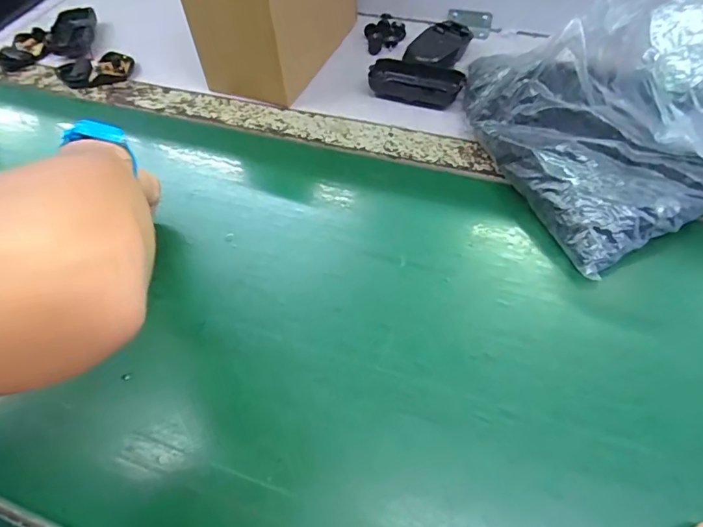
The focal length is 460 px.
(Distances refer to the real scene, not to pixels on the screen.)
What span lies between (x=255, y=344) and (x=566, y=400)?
0.245 m

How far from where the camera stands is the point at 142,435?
0.353 m

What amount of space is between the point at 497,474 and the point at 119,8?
867 millimetres

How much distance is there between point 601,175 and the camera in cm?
39.6

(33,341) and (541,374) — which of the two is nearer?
(33,341)

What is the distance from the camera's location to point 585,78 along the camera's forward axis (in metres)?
0.428

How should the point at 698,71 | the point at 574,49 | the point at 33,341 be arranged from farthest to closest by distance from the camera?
the point at 574,49
the point at 698,71
the point at 33,341

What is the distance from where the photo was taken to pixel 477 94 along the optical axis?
0.506 metres

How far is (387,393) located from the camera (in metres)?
0.362

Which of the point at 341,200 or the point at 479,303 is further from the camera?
the point at 341,200

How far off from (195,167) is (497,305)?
0.344 m

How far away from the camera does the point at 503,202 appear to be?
1.471 ft

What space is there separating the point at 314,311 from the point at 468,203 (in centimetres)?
18.2

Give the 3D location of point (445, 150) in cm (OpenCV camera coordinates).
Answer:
(10.0, -12.1, 49.4)

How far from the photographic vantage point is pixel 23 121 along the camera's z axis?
58.0 cm

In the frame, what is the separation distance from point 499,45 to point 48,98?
60.4 centimetres

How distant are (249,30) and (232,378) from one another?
1.187ft

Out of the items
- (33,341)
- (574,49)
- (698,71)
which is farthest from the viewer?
(574,49)

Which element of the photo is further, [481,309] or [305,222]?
[305,222]

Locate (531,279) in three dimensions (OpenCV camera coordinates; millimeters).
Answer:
(152, 13, 392)

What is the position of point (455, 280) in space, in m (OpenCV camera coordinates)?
(0.090, 0.014, 0.402)

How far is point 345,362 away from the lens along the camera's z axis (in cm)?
37.2

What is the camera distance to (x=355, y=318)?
38.5 centimetres
